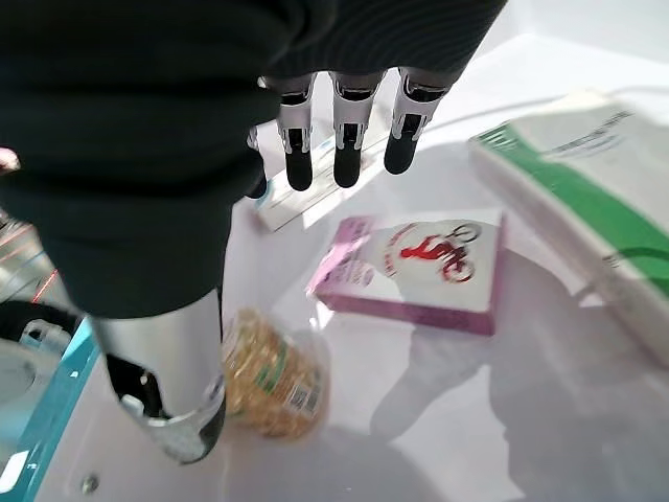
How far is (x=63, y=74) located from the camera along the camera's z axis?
0.04 m

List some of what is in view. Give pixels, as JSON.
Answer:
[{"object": "yellow bottle", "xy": [268, 382]}]

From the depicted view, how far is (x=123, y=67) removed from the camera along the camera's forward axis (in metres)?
0.04

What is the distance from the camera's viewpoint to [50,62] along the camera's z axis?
3.9 cm

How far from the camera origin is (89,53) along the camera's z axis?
3.9 centimetres

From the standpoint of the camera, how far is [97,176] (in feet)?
0.15

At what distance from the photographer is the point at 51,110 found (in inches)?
1.57
